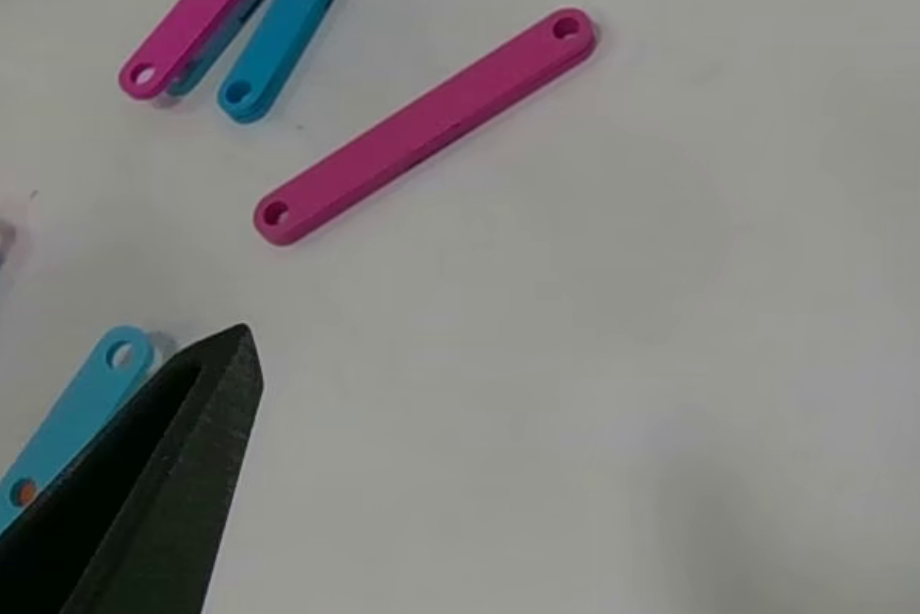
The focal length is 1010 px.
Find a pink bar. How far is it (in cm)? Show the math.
Position in the image: (541, 53)
Edges: (260, 231), (591, 22)
Apparent span = √((591 - 260)² + (231 - 22)²) = 391 px
True span ≈ 12.7 cm
Distance = focal length × true span / apparent span = 1010 × 12.7 / 391 = 32.8 cm
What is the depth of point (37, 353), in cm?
33.6
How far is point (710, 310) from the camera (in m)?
0.29
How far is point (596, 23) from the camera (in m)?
0.34
